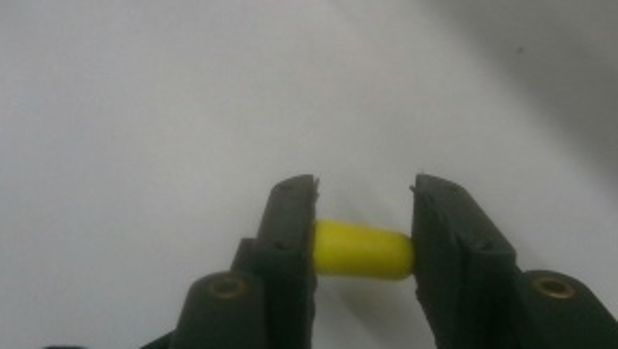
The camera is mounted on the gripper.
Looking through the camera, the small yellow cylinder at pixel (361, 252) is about 8.5cm away.
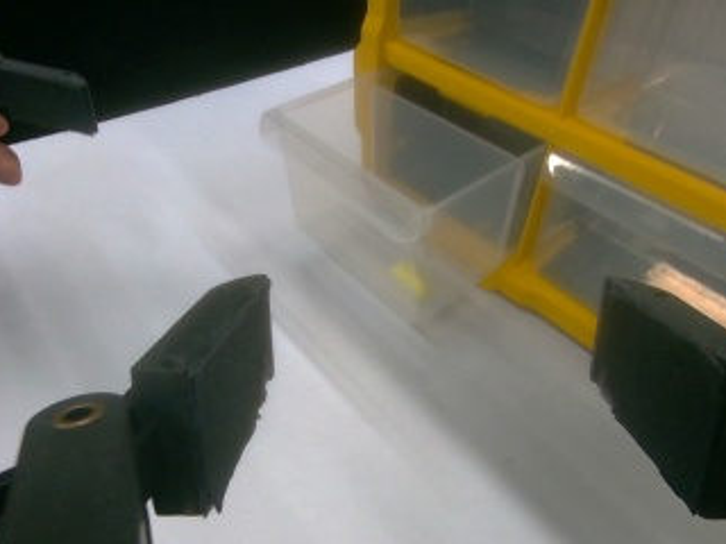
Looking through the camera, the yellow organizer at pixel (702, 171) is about 19.4cm away.
